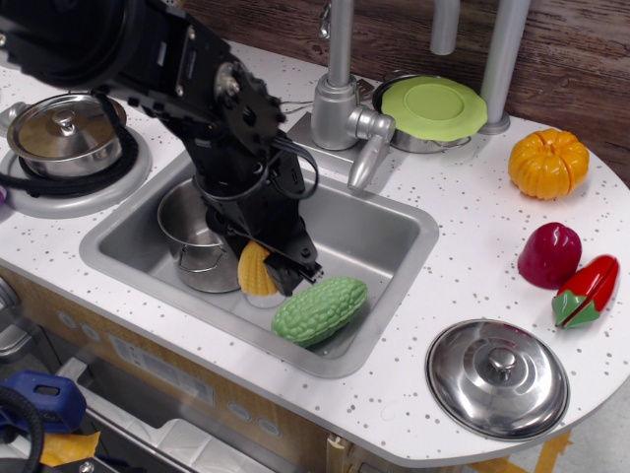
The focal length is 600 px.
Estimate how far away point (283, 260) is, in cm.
35.8
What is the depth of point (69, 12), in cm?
18.0
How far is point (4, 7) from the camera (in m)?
0.16
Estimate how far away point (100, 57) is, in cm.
19.3
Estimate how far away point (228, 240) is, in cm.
40.0
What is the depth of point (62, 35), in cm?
18.0
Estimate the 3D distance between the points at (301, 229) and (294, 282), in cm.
5.8
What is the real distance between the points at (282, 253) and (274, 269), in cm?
1.1
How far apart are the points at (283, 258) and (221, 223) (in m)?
0.05
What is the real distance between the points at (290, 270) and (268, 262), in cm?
1.5
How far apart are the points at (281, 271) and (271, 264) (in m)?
0.008
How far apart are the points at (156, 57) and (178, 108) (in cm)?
2.4
